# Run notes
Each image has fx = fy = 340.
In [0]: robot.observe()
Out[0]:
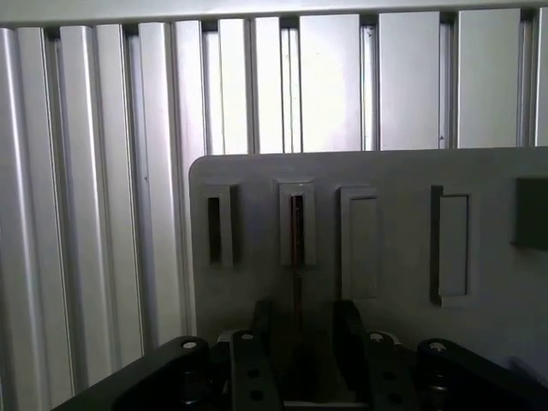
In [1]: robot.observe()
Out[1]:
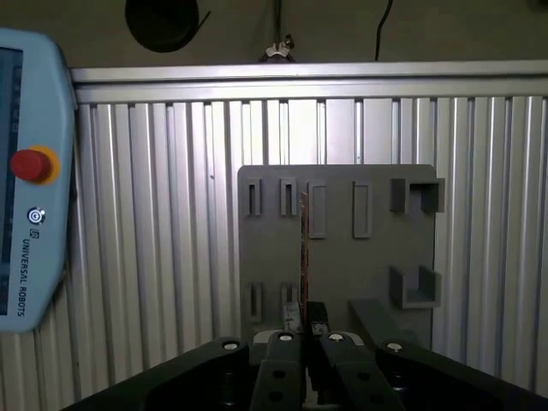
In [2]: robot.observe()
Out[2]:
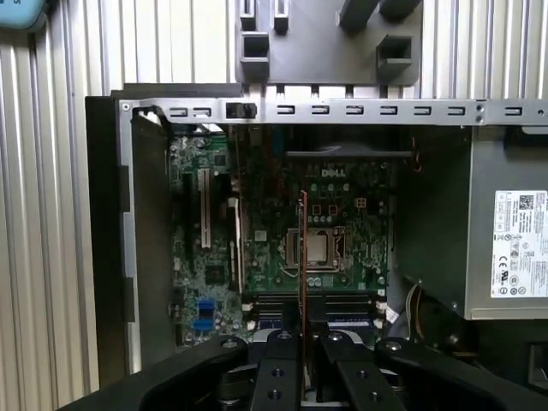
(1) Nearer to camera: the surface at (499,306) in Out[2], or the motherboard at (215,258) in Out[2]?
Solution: The surface at (499,306) in Out[2], by the look of it.
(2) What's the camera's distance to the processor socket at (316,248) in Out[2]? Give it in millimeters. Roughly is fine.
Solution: Approximately 378 mm.
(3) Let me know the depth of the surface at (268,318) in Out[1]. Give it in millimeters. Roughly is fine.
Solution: About 363 mm from the camera.
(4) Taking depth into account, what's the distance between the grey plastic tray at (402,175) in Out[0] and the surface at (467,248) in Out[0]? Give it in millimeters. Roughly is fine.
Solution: My estimate is 46 mm.
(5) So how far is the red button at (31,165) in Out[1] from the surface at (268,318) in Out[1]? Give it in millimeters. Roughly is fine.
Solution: Roughly 272 mm in a straight line.
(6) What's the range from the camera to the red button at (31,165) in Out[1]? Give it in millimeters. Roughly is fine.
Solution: 304 mm, roughly.
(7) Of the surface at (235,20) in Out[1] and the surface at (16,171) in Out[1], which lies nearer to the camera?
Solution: That's the surface at (16,171) in Out[1].
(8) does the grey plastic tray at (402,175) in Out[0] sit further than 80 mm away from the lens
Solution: yes
